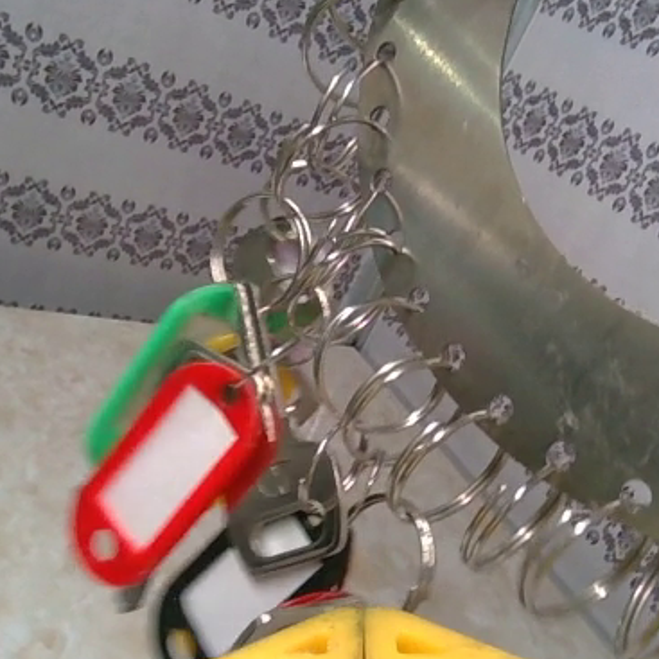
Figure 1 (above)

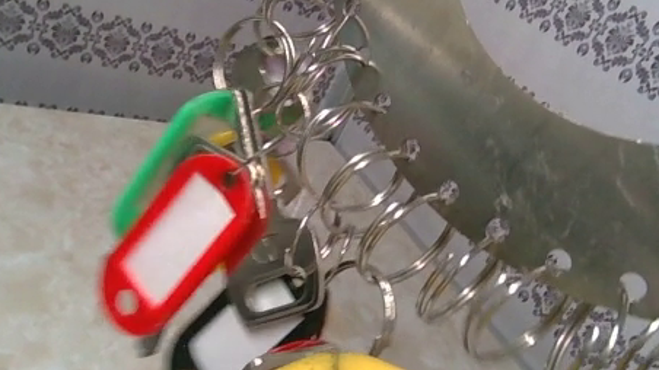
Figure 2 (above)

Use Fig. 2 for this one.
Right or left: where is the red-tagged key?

left

